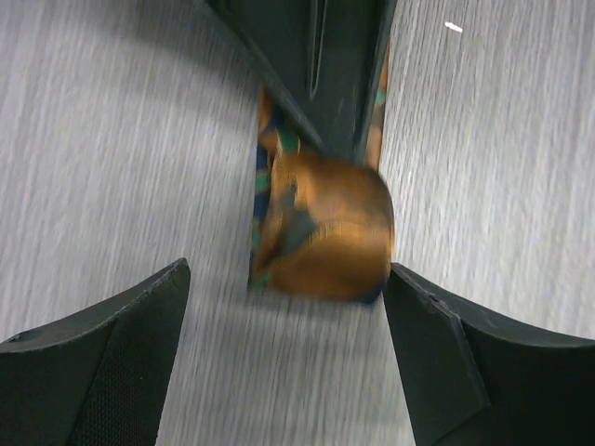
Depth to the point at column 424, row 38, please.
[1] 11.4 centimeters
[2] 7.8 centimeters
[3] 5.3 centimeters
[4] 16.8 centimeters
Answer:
[4]
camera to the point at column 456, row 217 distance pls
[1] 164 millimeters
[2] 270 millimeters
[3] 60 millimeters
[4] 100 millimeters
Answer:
[1]
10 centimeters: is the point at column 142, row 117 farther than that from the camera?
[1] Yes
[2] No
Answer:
[1]
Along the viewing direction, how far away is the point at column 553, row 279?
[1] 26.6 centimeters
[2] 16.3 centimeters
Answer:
[2]
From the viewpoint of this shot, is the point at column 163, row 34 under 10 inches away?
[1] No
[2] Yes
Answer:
[2]
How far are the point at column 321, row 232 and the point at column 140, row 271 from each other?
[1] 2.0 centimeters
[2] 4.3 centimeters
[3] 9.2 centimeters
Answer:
[3]
